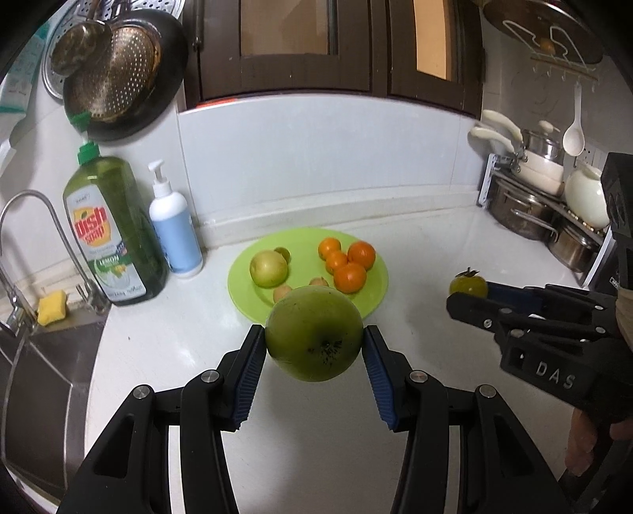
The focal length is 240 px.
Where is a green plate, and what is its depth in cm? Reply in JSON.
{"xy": [241, 277], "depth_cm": 33.0}
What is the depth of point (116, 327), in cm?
26.9
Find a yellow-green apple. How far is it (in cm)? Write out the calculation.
Location: (268, 268)
Edge pixels: (250, 274), (287, 263)
Size in pixels = √((287 − 250)² + (274 − 263)²) = 39 px
Physical size ≈ 5.1 cm
Distance = focal length × physical size ÷ size in pixels = 240 × 5.1 ÷ 39 = 31.4 cm
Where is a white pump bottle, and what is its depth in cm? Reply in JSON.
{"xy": [176, 233], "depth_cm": 30.4}
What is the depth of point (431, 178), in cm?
50.5
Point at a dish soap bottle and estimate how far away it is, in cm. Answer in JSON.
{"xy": [112, 233], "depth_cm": 23.3}
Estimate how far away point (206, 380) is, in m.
0.07
